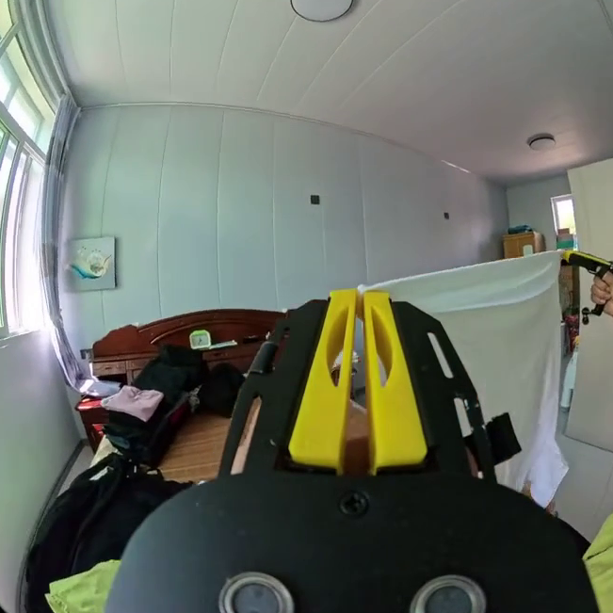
Ranking the point at column 201, row 228 and the point at column 481, row 243 by depth, the farther comes out as the point at column 481, row 243.
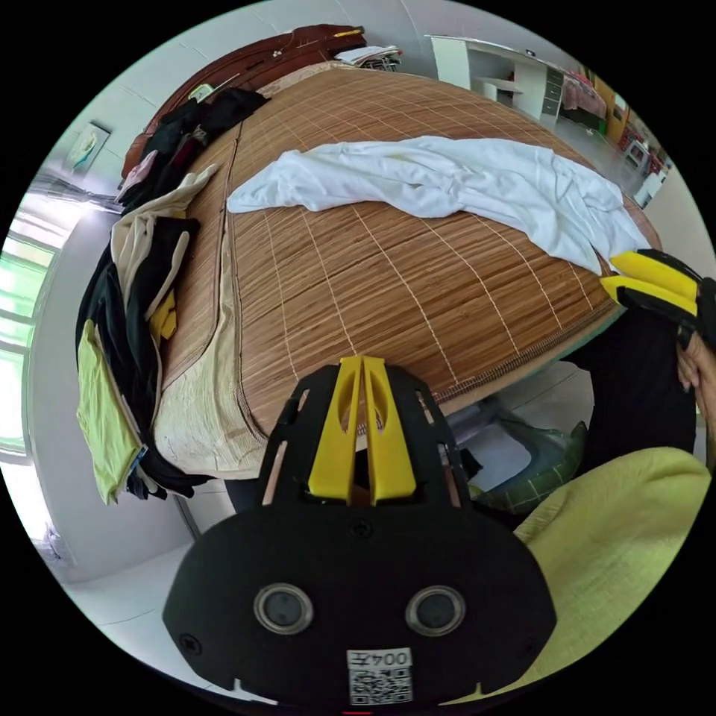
Ranking the point at column 371, row 242 and the point at column 465, row 348 by depth, the farther comes out as the point at column 371, row 242.
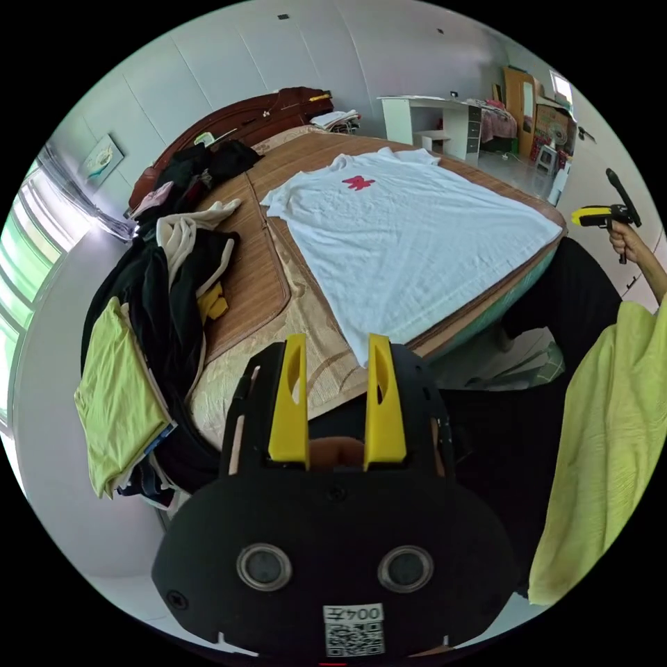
Ranking the point at column 495, row 296 and the point at column 354, row 249 by depth, the farther comes out as the point at column 354, row 249.
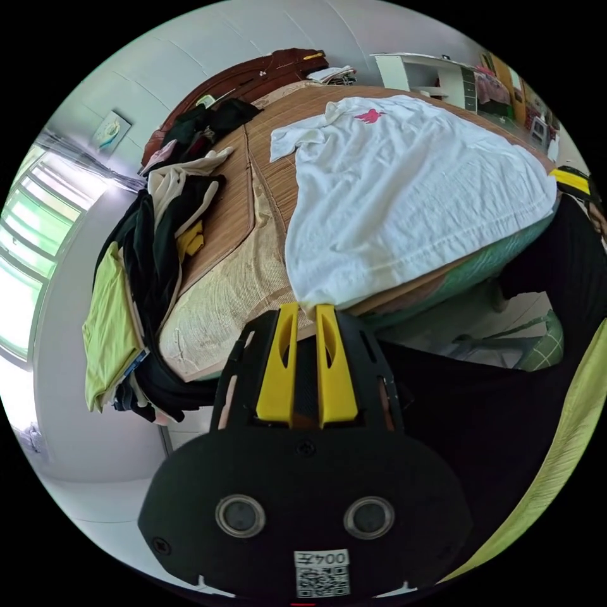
Ranking the point at column 361, row 274 and the point at column 303, row 157 by depth, the farther comes out as the point at column 303, row 157.
